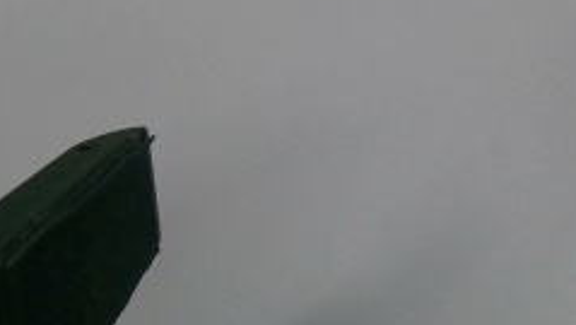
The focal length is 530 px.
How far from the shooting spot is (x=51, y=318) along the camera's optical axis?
0.069 m

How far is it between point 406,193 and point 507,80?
81 mm

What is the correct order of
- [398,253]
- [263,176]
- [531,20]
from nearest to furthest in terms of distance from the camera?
[398,253] → [263,176] → [531,20]

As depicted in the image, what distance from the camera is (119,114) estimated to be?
0.207 metres

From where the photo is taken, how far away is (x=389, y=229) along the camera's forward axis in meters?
0.168

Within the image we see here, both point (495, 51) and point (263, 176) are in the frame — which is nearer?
point (263, 176)

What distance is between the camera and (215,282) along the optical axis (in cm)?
15.8

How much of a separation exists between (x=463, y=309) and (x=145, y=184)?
0.103 meters

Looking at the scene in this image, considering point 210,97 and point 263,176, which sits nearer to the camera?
point 263,176

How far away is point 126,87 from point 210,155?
0.053 m

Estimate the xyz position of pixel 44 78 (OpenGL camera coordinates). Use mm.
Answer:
(-98, 35, -222)

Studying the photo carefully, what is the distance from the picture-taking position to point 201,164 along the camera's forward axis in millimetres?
189

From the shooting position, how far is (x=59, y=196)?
7.1 cm

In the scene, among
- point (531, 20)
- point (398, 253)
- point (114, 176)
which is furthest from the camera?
point (531, 20)

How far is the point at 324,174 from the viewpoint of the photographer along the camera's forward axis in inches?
7.27

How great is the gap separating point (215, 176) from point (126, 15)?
113 millimetres

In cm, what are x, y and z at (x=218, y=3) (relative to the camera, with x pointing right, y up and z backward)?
(-3.4, 7.9, -25.9)

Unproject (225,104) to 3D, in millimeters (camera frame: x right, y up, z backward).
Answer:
(-24, 23, -210)

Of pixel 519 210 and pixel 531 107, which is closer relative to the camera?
pixel 519 210

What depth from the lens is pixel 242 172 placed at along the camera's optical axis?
0.186m

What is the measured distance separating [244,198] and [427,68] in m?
0.102

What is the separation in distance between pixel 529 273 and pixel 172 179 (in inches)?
4.71

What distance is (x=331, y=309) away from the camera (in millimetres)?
151
